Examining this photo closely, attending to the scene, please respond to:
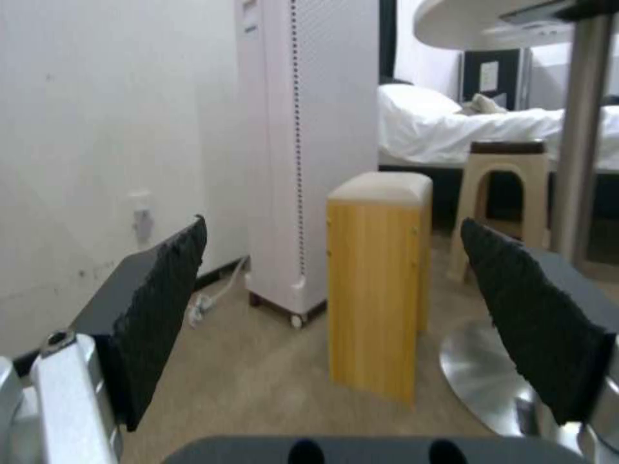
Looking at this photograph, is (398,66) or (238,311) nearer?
(238,311)

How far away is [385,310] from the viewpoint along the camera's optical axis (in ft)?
2.640

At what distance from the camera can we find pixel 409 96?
2.108 metres

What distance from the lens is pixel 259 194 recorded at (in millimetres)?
1157

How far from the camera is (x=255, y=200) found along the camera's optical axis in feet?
3.869

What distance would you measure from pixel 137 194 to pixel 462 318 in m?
1.308

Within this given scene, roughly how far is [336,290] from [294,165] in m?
0.342

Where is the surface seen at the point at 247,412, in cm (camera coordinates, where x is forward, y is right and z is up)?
(83.3, -16.3, -36.4)

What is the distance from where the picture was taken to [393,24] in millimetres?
2755

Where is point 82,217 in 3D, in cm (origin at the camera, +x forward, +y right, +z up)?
(110.9, -80.2, 3.4)

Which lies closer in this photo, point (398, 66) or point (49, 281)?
point (49, 281)

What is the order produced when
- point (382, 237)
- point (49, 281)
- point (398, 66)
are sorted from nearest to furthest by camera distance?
point (382, 237) → point (49, 281) → point (398, 66)

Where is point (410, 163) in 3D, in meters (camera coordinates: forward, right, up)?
(2.036, 0.660, 0.326)

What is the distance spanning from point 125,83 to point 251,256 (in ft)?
2.210

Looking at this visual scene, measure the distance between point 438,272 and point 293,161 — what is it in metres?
0.932

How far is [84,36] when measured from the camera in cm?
105.5

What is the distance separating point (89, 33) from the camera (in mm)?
1066

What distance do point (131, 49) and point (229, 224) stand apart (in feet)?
2.306

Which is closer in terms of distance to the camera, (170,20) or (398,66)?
(170,20)

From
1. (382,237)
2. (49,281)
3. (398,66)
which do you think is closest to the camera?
(382,237)

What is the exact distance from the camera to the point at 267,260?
3.922ft

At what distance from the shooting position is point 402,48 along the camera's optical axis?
3.095 meters

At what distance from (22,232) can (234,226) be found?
0.824m
